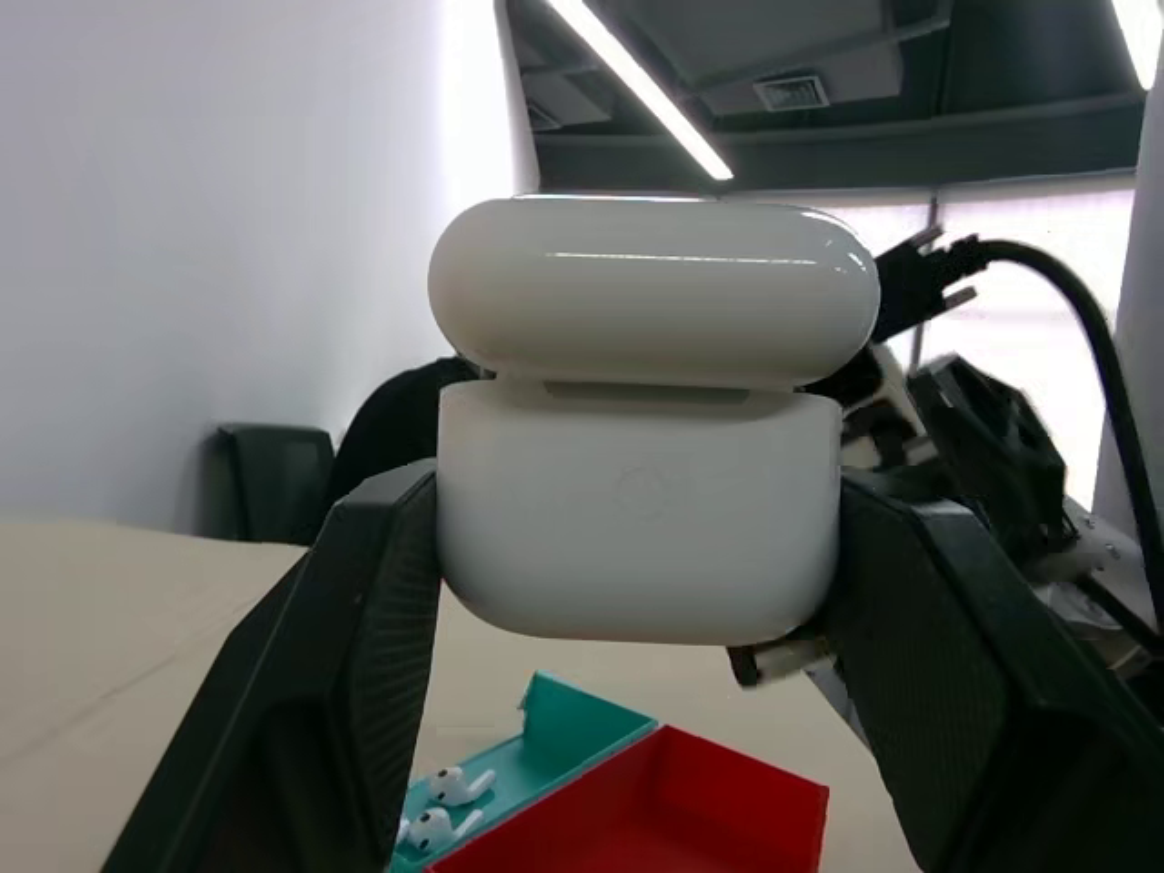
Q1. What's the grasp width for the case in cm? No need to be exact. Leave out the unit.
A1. 5

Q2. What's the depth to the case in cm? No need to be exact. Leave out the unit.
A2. 9

